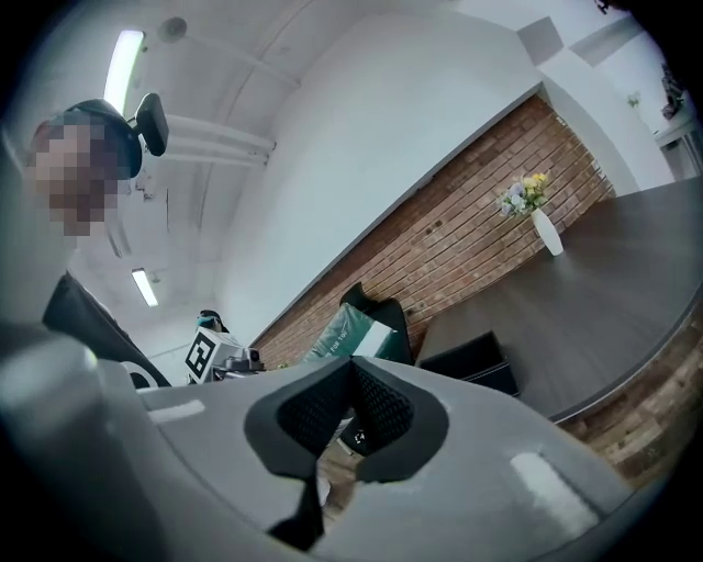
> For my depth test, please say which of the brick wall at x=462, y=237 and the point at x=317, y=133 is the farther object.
Farther: the point at x=317, y=133
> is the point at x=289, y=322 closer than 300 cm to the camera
yes
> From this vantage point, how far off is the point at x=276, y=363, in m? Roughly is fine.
2.37 m.
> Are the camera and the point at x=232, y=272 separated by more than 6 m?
no
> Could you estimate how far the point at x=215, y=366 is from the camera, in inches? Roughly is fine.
Roughly 6 in.
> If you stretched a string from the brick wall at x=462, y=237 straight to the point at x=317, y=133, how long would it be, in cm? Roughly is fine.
122 cm
